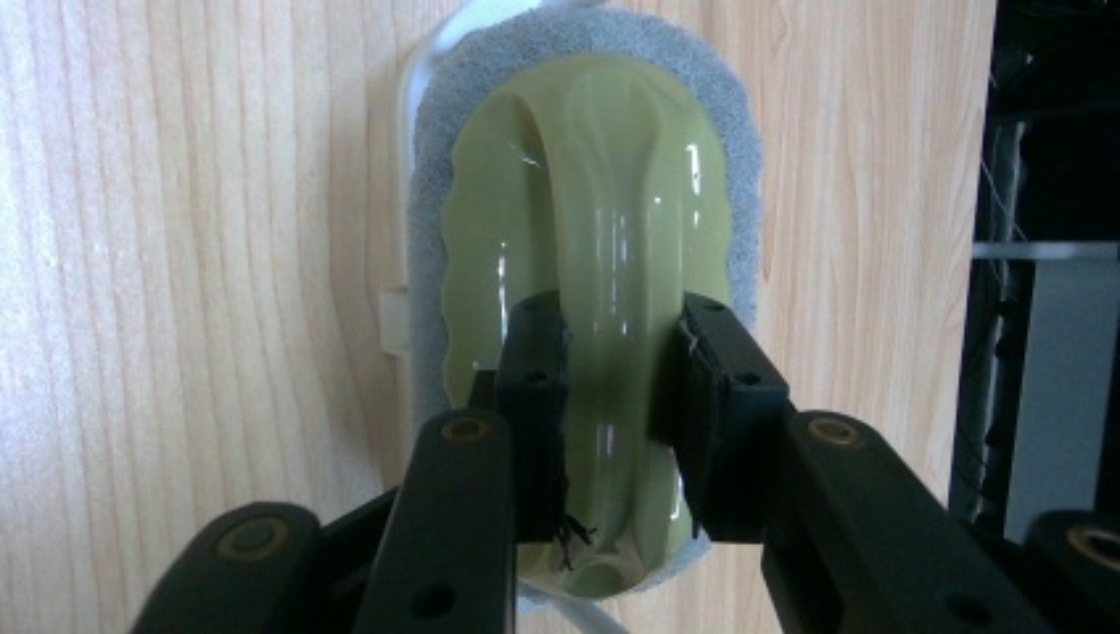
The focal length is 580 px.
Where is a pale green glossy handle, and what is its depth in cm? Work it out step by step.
Pixel: (590, 212)
Endpoints: (587, 56), (587, 595)
Apparent size = 595 − 56 = 539 px
Physical size ≈ 9.1 cm
Distance = focal length × physical size / apparent size = 580 × 9.1 / 539 = 9.8 cm
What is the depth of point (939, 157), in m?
0.309
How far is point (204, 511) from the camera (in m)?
0.140
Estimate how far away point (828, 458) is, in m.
0.066
